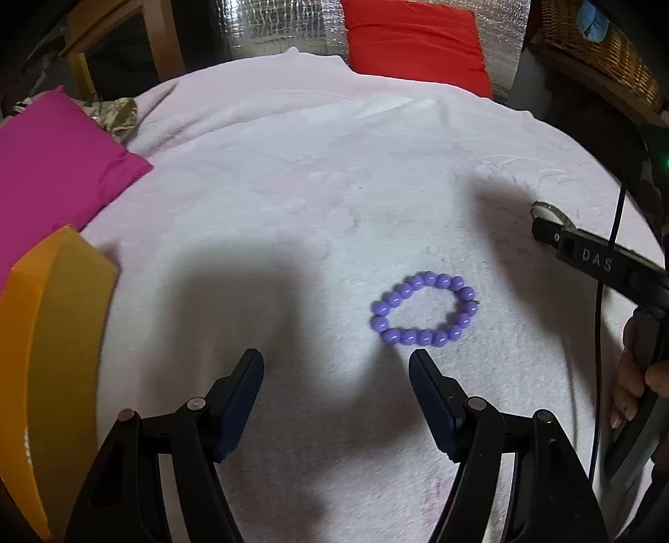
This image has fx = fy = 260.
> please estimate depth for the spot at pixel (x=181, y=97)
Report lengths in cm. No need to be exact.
I'd estimate 29 cm.
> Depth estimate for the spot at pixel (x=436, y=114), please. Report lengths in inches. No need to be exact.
11 in.
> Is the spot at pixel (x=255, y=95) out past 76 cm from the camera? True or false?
false
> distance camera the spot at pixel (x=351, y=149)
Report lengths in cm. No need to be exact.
Maybe 22 cm.
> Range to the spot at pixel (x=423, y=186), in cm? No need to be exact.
Somewhere near 19 cm.
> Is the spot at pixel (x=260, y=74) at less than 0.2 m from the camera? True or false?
false
